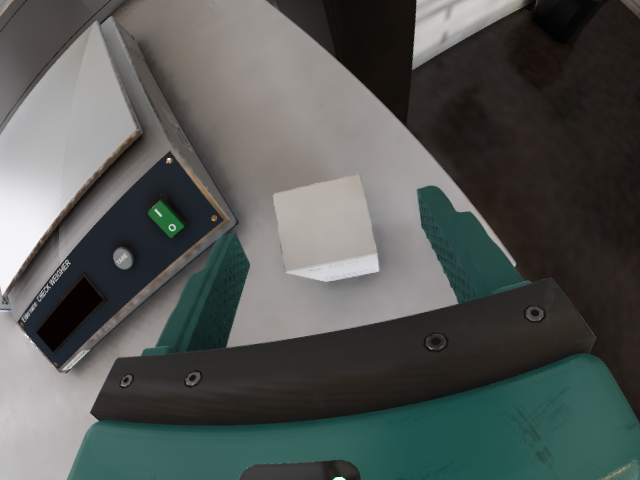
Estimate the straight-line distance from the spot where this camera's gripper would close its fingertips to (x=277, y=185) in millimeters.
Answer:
134

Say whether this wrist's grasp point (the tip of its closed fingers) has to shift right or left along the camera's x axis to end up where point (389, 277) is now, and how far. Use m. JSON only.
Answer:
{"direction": "right", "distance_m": 0.048}

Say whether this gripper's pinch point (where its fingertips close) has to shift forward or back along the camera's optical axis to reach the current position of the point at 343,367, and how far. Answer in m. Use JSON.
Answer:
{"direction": "back", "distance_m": 0.095}

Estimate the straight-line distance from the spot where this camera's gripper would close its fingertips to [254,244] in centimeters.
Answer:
13.1

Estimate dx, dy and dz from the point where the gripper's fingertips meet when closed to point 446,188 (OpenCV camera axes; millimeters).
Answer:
(96, -35, 95)

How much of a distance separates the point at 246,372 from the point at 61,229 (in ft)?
0.965

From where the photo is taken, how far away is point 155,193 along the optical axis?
240 mm

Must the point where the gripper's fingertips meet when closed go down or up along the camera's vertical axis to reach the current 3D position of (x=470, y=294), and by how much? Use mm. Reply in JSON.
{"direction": "down", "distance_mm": 21}

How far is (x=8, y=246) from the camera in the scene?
0.243 meters

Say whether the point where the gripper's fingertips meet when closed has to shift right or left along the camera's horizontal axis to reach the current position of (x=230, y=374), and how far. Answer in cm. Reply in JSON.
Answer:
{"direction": "left", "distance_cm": 2.2}

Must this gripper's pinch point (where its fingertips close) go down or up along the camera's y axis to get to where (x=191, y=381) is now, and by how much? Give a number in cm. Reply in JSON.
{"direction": "down", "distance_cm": 3.5}

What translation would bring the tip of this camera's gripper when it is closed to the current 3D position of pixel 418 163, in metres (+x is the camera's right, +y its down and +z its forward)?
(0.075, -0.056, 0.102)

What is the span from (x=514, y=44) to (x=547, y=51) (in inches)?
7.15

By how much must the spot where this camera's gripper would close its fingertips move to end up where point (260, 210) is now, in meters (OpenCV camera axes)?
(-0.054, -0.019, 0.121)

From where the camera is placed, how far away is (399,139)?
10.27 inches

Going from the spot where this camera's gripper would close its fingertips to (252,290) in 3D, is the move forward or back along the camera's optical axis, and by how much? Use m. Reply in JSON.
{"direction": "forward", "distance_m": 0.111}

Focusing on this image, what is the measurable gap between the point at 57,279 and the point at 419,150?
34.9cm

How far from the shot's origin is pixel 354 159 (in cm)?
26.5

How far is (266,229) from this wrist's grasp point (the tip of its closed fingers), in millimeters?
126

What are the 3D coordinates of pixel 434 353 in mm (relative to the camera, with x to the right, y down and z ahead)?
(20, 20, 55)
